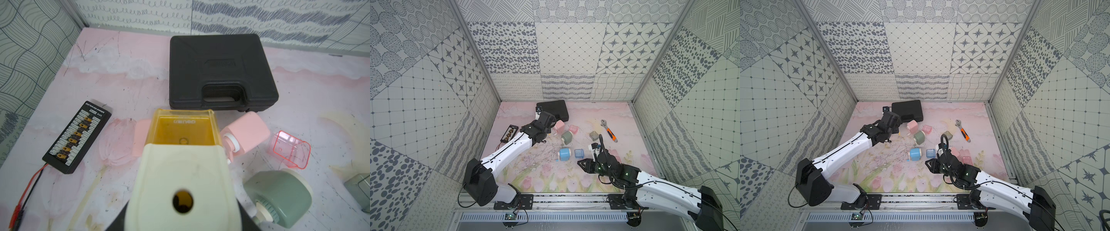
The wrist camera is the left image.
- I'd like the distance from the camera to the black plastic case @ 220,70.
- Around 11.4 inches.
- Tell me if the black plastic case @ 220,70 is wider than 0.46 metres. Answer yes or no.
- No.
